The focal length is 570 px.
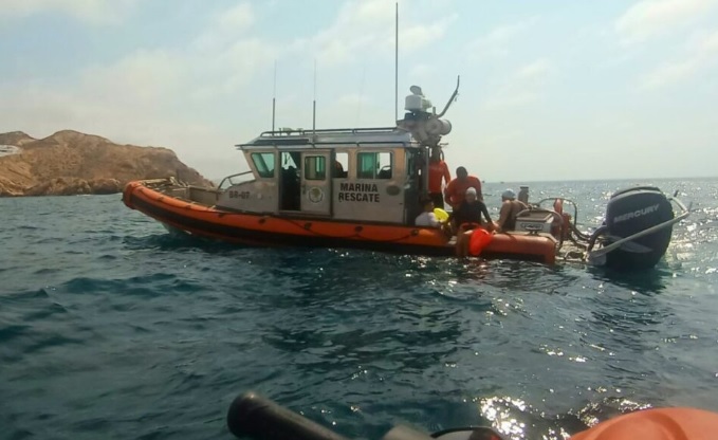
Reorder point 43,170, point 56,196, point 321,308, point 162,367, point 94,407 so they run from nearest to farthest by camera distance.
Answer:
point 94,407 < point 162,367 < point 321,308 < point 56,196 < point 43,170

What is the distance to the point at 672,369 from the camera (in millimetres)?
5039

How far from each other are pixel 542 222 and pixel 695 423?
9578 mm

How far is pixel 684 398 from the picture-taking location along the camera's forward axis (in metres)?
4.40

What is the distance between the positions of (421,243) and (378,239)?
2.77ft

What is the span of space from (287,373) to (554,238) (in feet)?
25.4

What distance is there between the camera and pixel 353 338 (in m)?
5.61

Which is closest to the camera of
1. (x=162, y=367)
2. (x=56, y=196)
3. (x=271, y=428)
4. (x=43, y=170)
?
(x=271, y=428)

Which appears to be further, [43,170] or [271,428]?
[43,170]

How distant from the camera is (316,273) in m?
8.98

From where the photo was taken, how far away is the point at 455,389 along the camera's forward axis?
14.4ft

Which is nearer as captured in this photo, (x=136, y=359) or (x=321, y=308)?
(x=136, y=359)

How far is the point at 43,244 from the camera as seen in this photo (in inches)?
495

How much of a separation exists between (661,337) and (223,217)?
8.38 m

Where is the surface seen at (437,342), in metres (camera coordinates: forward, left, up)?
(5.61, -0.77, -1.20)

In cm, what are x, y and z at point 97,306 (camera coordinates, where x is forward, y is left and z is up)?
(681, 313, -103)

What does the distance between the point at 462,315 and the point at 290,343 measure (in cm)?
218

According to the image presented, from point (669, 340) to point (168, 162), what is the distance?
208 ft

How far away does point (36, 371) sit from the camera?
4633mm

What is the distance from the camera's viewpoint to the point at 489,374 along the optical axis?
186 inches

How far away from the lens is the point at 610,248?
9789mm

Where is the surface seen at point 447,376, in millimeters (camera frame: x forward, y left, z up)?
(4684, -732, -1285)

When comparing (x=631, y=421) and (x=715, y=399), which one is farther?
(x=715, y=399)
